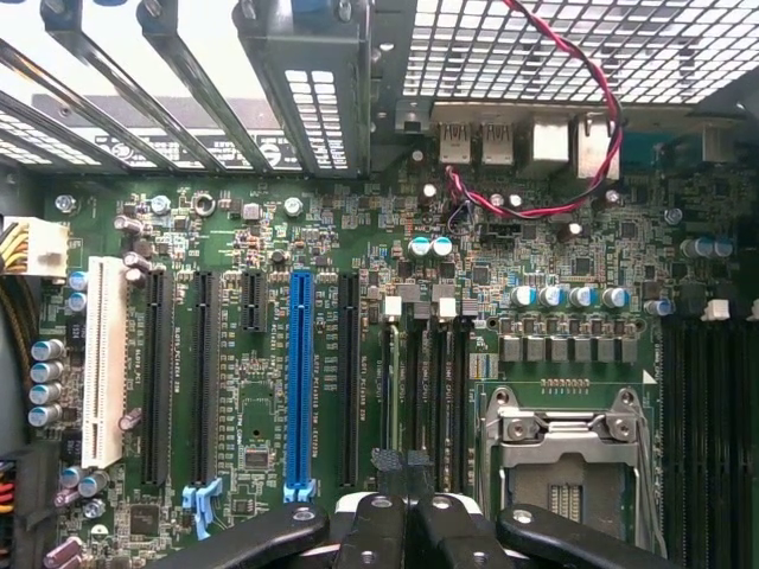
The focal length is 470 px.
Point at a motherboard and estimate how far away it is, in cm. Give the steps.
Location: (269, 334)
Endpoints: (41, 366), (664, 346)
Size in pixels = sqrt((664 - 41)^2 + (366 - 346)^2) = 623 px
Physical size: about 27.2 cm
Depth = focal length * physical size / size in pixels = 470 * 27.2 / 623 = 20.5 cm
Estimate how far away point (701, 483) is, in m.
0.204
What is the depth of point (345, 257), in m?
0.208
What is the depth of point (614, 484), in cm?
20.4
